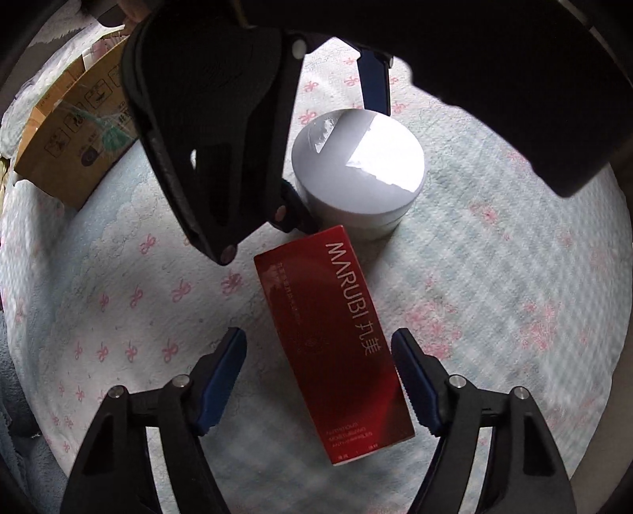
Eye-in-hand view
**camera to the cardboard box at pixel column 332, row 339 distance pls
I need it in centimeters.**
About 10.0cm

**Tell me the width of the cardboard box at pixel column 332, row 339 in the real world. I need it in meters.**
About 0.042m

